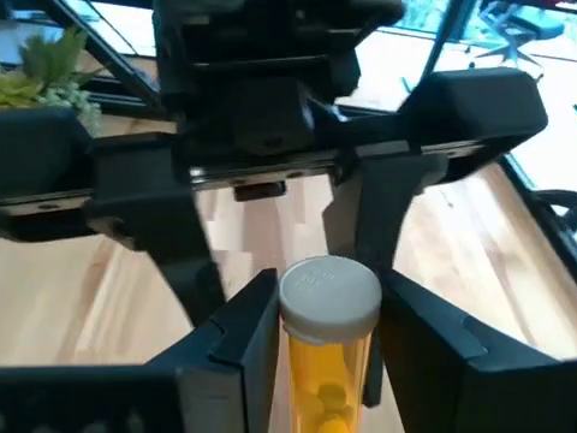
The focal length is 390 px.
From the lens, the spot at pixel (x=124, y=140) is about 11.3 cm away.
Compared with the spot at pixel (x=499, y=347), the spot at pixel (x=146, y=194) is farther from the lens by 4.5 cm.
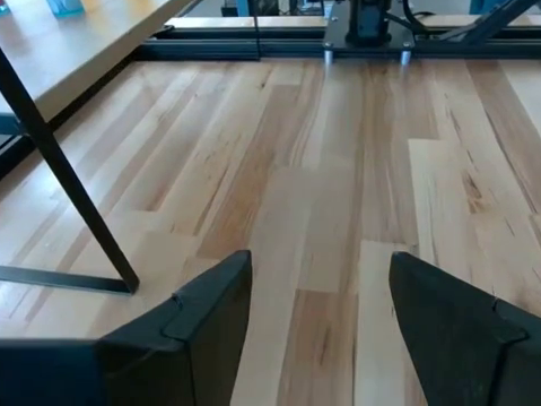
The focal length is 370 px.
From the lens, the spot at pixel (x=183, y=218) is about 31.9 cm away.
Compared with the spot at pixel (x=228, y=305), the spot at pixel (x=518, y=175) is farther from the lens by 23.5 cm.
